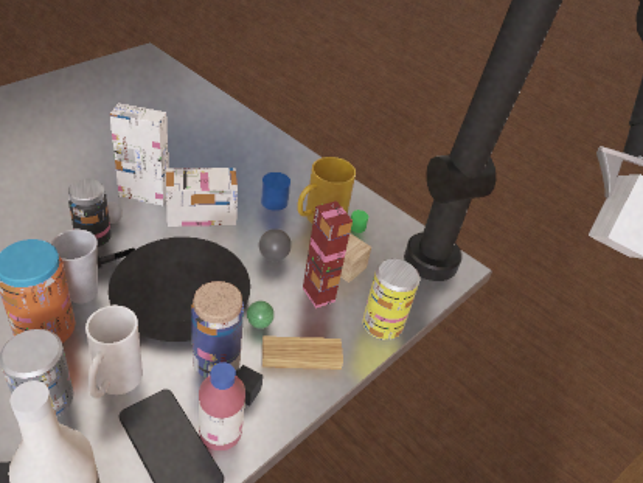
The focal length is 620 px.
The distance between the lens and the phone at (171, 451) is 31 in.
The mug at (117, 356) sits 31 in from the camera.
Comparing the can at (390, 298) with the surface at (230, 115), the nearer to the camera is the can at (390, 298).
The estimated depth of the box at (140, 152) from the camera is 42 in.
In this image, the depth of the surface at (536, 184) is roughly 98 in.
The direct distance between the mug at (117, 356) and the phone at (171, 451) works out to 6 in.
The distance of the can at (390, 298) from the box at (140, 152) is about 20 in.
